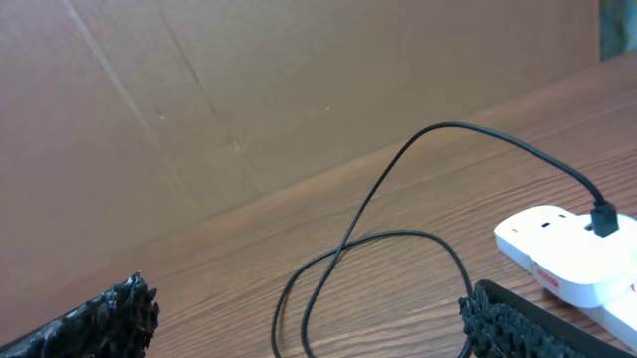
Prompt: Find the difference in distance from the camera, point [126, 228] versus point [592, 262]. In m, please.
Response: About 0.49 metres.

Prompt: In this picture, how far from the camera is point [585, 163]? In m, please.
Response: About 0.36 metres.

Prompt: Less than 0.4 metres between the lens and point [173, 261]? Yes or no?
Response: No.

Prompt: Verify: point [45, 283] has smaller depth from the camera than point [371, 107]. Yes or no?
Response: No.

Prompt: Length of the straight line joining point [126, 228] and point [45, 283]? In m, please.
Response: About 0.26 metres.

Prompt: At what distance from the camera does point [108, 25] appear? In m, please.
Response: About 0.54 metres.

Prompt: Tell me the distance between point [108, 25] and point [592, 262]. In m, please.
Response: About 0.70 metres.

